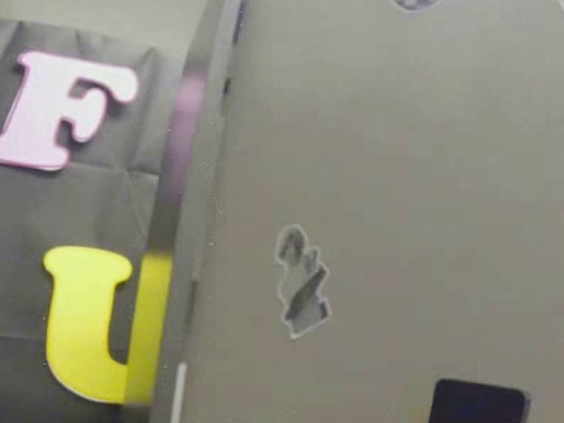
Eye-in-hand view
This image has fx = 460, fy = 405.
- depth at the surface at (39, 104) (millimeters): 949
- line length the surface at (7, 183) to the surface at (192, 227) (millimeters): 708
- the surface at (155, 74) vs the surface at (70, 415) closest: surface at (70, 415)
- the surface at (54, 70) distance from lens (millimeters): 1004
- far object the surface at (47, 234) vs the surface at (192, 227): surface at (47, 234)
